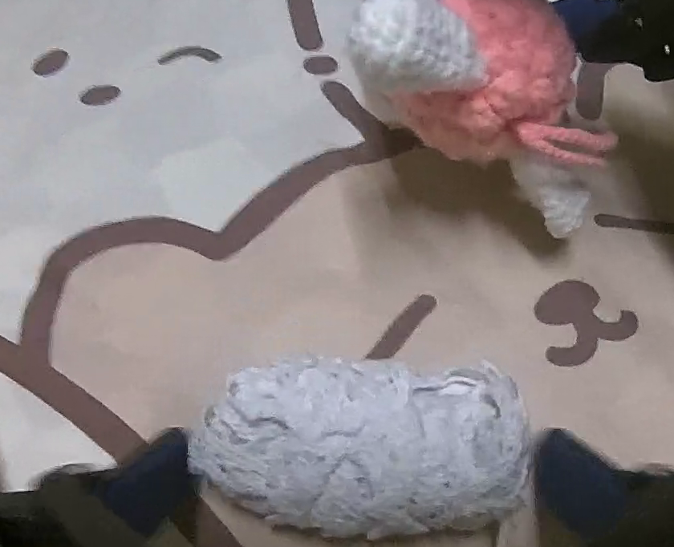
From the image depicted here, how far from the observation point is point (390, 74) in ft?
0.416

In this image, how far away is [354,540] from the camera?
14.7 cm

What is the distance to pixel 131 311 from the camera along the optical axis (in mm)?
183

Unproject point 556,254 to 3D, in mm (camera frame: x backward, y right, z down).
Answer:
(-191, 73, -7)

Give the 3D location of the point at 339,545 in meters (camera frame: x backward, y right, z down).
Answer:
(-0.146, 0.000, 0.071)

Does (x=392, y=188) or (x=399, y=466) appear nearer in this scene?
(x=399, y=466)

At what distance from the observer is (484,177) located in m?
0.210

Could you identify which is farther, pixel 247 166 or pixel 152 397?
pixel 247 166

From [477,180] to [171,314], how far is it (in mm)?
115

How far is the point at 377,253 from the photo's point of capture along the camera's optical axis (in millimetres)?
194

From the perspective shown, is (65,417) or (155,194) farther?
(155,194)

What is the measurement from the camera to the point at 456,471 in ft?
0.408

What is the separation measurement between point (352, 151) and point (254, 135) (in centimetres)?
3.8

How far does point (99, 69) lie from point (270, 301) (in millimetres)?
152

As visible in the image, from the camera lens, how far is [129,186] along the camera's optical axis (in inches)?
8.31

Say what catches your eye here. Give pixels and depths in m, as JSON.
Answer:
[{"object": "pink crochet toy", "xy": [495, 72], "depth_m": 0.140}, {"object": "bedspread", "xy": [63, 160], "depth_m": 0.219}]

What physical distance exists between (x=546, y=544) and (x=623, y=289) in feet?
0.290

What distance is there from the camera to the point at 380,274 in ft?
0.623
